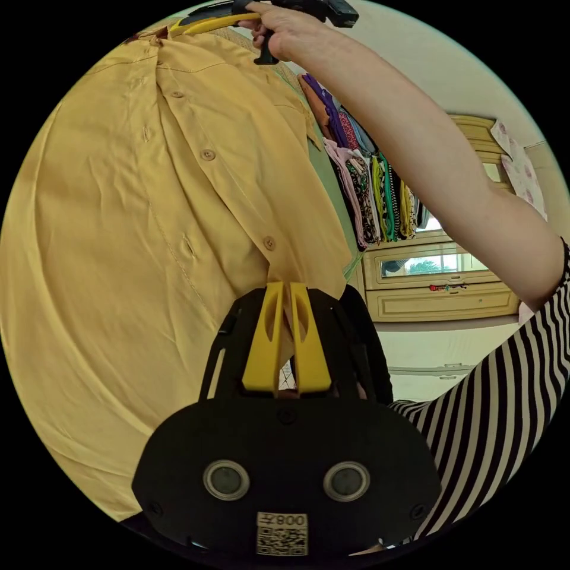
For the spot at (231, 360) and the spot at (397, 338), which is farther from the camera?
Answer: spot at (397, 338)
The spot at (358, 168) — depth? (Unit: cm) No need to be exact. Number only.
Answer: 52
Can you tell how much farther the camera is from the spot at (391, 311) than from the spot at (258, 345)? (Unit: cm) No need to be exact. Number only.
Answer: 157
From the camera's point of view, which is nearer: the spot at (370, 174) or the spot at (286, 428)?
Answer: spot at (286, 428)
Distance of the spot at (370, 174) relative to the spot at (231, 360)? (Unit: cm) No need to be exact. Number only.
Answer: 75
